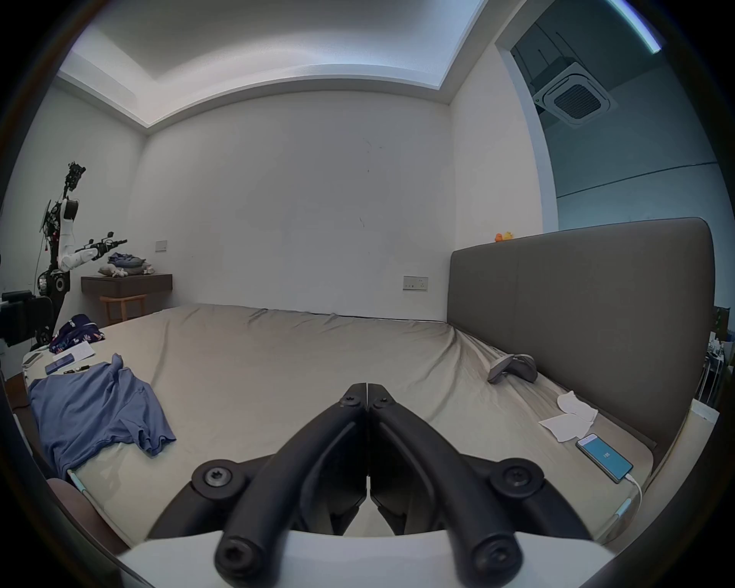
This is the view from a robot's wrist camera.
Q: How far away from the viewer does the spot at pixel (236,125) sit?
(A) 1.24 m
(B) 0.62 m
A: A
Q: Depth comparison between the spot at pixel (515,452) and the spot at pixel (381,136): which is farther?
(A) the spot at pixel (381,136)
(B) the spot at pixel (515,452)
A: A
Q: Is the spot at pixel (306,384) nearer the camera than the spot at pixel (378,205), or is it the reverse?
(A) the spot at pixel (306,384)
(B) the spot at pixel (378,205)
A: A
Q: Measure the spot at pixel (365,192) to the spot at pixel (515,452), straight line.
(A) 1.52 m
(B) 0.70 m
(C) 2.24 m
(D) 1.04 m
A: A
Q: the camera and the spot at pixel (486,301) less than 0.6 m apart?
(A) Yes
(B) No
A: B
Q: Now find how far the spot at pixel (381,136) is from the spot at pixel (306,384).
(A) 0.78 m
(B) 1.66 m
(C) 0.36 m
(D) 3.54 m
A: B
